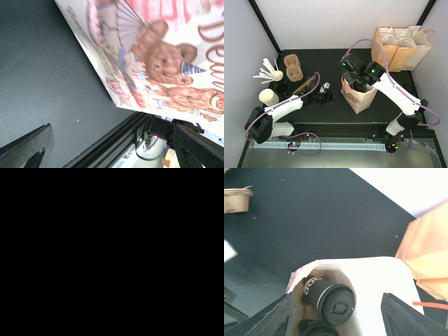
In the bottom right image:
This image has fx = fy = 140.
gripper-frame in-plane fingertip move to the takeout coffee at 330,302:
left by 0 inches and down by 5 inches
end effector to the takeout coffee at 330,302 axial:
4 inches
